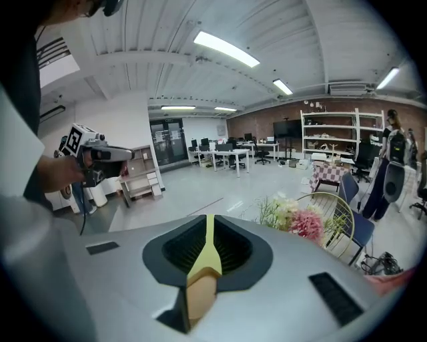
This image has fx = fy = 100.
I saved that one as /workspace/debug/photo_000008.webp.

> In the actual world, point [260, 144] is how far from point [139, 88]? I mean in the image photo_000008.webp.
5.23 meters
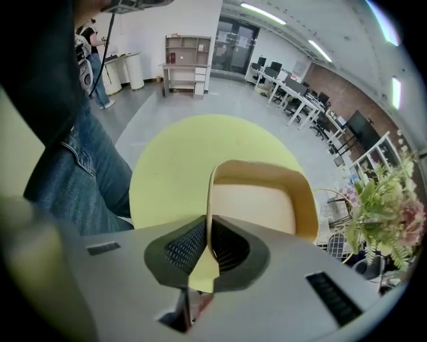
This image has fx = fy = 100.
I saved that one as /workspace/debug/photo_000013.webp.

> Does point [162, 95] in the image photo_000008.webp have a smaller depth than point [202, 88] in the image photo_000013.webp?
No
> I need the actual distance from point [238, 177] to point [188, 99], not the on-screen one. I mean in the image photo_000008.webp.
3.42 meters
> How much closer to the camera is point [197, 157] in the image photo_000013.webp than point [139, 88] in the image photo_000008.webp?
1.63 meters
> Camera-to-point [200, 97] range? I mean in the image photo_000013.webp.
2.02 meters
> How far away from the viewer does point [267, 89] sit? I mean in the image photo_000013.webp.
3.10 meters
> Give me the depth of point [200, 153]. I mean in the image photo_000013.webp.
0.30 meters
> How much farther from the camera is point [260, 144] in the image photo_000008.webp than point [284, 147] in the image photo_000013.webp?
4.24 meters
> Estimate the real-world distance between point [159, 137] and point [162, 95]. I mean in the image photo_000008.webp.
2.44 meters
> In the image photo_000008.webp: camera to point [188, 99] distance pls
3.38 meters
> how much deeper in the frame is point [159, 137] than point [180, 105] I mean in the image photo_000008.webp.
1.33 meters
